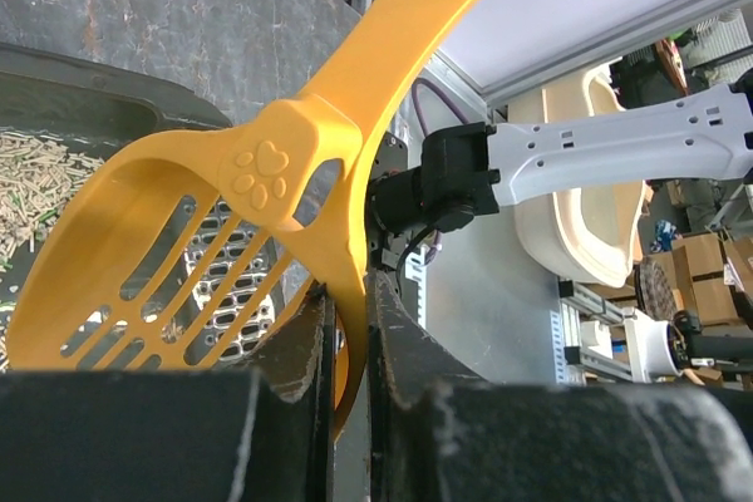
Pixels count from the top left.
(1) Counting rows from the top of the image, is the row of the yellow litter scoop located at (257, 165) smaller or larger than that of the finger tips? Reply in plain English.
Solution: The row number is smaller for the yellow litter scoop located at (257, 165).
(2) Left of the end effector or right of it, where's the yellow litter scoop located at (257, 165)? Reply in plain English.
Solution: In the photo, the yellow litter scoop located at (257, 165) is found to the left of the gripper.
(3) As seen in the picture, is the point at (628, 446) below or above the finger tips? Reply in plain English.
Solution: The point at (628, 446) appears below the finger tips in the picture.
